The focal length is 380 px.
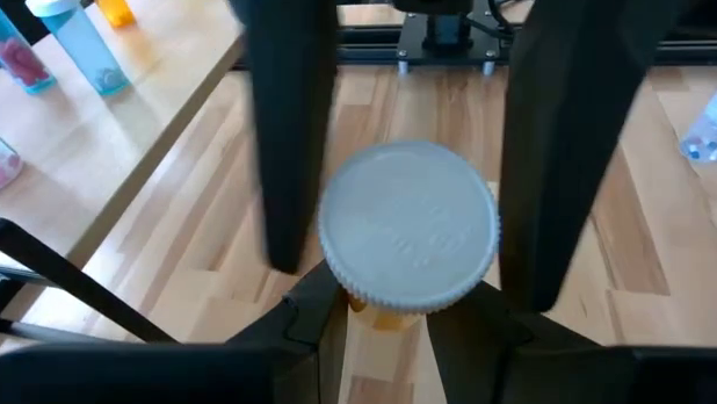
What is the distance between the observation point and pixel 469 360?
0.072 metres

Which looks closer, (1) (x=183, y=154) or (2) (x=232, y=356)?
(2) (x=232, y=356)

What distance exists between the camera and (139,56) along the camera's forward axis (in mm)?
290

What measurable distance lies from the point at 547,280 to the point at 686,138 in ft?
1.317

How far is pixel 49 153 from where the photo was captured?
22.3 cm

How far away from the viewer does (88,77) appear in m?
0.251

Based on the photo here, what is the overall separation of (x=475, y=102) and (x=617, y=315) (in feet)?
0.872

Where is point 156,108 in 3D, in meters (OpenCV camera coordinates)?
(-0.130, -0.060, 0.241)

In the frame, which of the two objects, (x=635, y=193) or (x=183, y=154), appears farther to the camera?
(x=183, y=154)

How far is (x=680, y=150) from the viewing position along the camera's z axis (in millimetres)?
355

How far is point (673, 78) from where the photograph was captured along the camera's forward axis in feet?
1.392

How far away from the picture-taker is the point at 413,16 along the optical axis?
0.530 metres

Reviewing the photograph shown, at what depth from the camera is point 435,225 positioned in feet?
0.215

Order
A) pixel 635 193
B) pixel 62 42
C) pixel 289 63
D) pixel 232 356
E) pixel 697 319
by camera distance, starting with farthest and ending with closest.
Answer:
pixel 635 193
pixel 697 319
pixel 62 42
pixel 289 63
pixel 232 356

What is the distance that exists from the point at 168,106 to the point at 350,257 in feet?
0.736

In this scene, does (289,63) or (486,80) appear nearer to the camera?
(289,63)

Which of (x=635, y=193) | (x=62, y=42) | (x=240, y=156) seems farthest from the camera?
(x=240, y=156)

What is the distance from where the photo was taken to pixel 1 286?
12.90 inches

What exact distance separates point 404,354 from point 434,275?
22.6 centimetres

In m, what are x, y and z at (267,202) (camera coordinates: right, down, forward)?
(-0.017, 0.000, 0.068)

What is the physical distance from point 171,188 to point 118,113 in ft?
0.572

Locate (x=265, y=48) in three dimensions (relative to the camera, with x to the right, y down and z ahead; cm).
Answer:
(-1.5, -2.5, 6.1)

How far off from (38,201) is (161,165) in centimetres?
24.5
